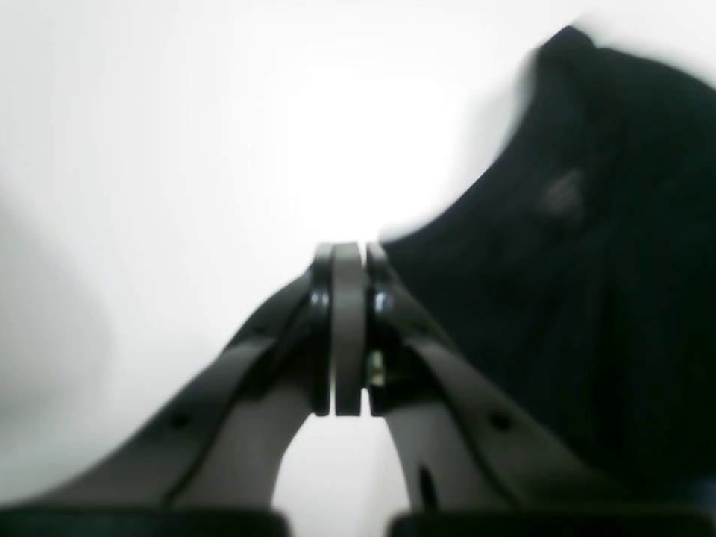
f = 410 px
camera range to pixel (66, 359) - 316 mm
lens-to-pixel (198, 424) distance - 61 mm
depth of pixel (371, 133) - 259 mm
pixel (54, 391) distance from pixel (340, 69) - 334 mm
